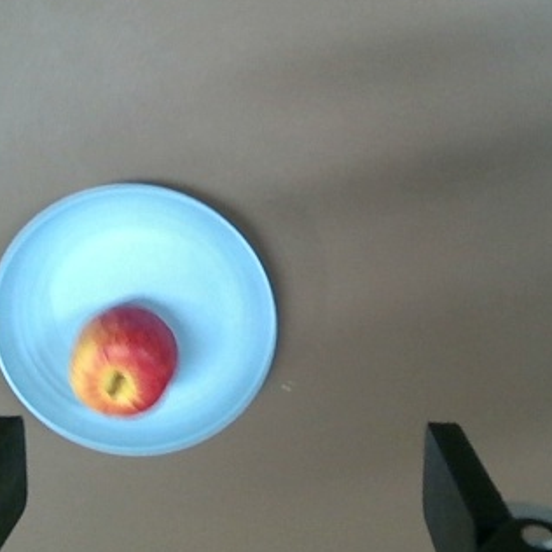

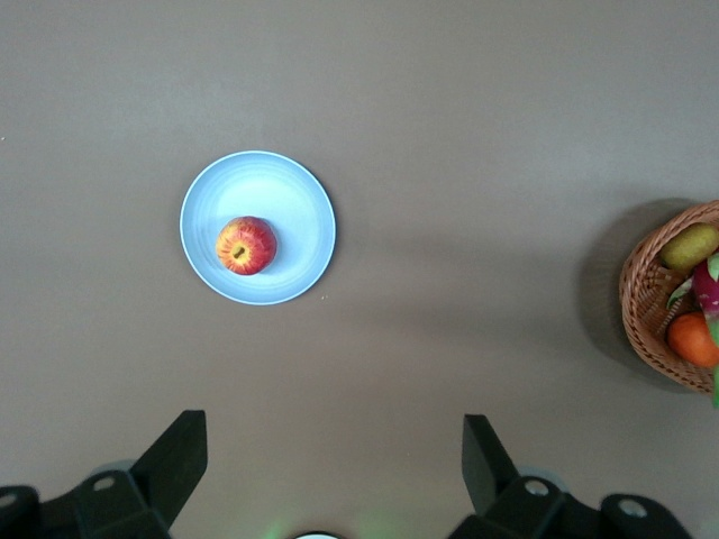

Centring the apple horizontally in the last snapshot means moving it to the right.
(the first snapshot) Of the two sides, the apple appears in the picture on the left.
